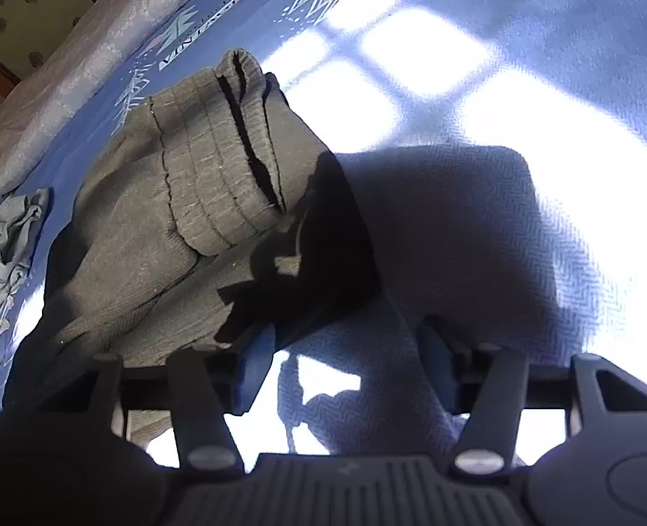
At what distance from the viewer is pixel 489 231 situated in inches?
6.22

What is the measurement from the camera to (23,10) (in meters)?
1.669

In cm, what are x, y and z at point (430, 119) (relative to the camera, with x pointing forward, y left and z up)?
(20.6, -5.1, 6.8)

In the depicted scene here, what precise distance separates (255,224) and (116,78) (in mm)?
755

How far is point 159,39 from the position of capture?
70.2 cm

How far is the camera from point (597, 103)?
0.493 feet

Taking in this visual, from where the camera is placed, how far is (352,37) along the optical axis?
0.296 m

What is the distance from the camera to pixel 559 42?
178 mm

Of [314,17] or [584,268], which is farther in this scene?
[314,17]

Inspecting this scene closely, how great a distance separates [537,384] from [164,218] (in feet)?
0.578

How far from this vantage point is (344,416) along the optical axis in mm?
158

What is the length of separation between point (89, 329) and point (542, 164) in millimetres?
223

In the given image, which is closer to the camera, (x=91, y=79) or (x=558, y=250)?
(x=558, y=250)

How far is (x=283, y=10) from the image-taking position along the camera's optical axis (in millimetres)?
417

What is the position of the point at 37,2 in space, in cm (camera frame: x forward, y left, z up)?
(166.8, 146.8, 125.7)

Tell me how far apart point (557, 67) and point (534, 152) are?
52 millimetres

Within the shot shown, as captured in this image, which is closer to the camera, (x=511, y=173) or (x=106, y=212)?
(x=511, y=173)
